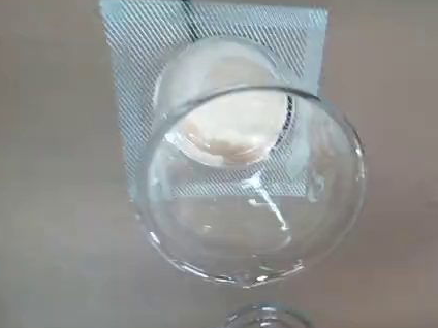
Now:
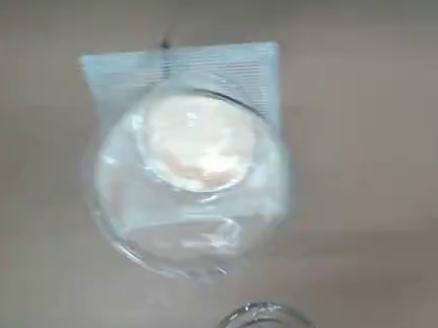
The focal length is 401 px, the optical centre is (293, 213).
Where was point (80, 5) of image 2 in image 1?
out of view
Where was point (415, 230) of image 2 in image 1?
[411, 212]
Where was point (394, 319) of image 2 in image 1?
[374, 294]
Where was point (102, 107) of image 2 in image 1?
[119, 62]
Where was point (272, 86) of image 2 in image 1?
[315, 60]
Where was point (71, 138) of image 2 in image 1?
[59, 80]
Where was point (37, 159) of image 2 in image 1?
[16, 99]
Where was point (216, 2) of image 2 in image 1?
out of view
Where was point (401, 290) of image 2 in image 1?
[386, 267]
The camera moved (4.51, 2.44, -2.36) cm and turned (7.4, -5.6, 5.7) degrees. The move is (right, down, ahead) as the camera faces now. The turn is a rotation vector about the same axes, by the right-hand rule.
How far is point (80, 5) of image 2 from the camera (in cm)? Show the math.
In image 1: out of view, so can't triangulate
Depth by eye ≈ 34.7 cm
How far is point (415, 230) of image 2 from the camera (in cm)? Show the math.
In image 1: (411, 212)
Lens distortion: small
Without the rotation = (411, 212) rotated by (-7.4, 5.6, -5.7) degrees = (458, 251)
Disparity in x = 458 − 415 = 43 px
Pixels from centre = 458 − 293 = 165 px
Depth = (focal length × move right − pixels from centre × move ahead) ÷ disparity = (401 × 4.51 − 165 × (-2.36)) ÷ 43 = (1808.51 − (-389.4)) ÷ 43 = 2197.91 ÷ 43 = 51.1 cm
